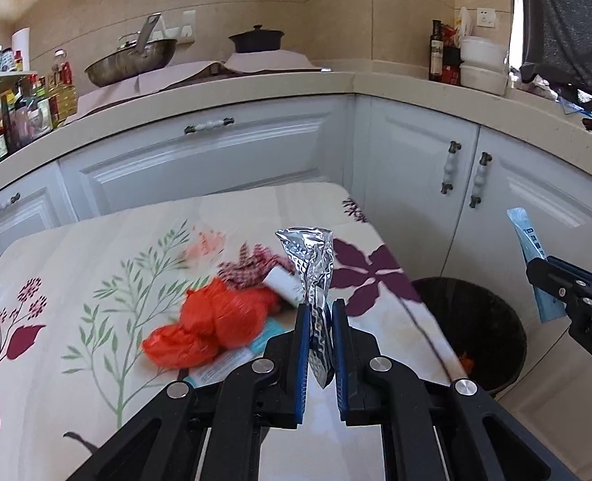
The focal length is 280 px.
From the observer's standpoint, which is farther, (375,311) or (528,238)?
(375,311)

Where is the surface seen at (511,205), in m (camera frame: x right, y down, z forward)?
(0.404, -0.069, 0.405)

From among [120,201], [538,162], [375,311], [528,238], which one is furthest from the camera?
[120,201]

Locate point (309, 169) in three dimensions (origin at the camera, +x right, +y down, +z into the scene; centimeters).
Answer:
(3.9, -21.0, 79.6)

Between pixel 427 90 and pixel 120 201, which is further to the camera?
pixel 120 201

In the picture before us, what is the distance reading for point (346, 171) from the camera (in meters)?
0.859

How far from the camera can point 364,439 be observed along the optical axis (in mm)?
141

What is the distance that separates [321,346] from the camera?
111mm

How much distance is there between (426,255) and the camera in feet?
2.201

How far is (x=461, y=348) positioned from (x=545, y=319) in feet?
1.470

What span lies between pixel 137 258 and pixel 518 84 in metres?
1.195

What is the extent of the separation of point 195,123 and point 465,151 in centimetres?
59.8

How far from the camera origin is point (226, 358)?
0.192 m

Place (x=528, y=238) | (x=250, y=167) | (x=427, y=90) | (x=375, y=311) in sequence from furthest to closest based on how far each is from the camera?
(x=250, y=167), (x=427, y=90), (x=375, y=311), (x=528, y=238)

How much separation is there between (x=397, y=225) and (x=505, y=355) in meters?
0.465

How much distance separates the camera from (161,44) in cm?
58.8

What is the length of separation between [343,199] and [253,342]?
0.270m

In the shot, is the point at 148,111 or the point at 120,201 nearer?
the point at 148,111

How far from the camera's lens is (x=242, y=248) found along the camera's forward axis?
31.6 centimetres

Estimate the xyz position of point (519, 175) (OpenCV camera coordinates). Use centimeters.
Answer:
(40.0, -12.2, 37.0)

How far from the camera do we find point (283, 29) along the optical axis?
98.3 cm

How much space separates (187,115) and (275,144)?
24.8cm

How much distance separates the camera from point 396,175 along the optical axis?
0.688 metres
